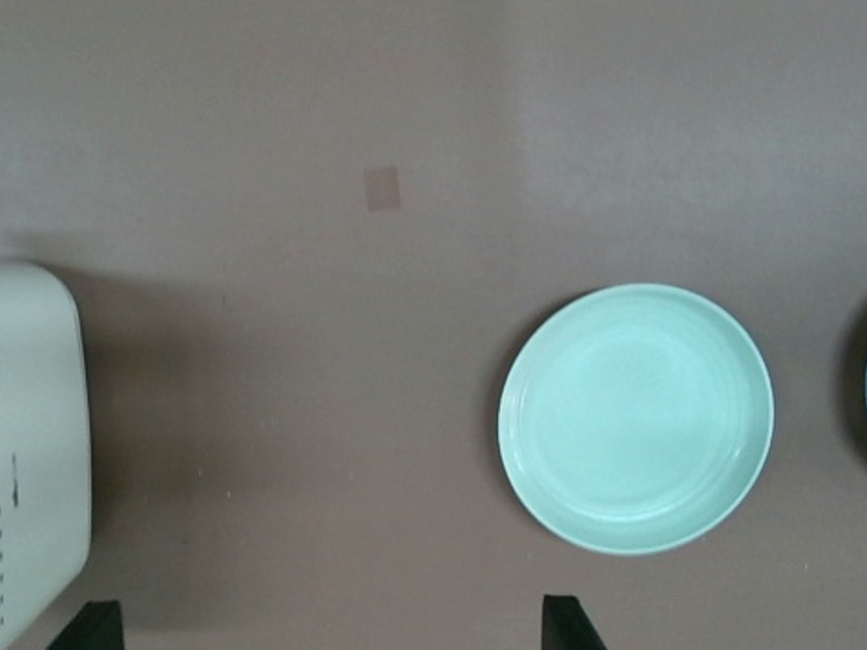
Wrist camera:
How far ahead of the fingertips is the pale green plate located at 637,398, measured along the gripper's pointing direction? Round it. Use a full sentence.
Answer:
In the pointing direction, the distance still to close between the jaws and the pale green plate located at 637,398 is 36 centimeters.
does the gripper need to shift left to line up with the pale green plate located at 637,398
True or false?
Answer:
False
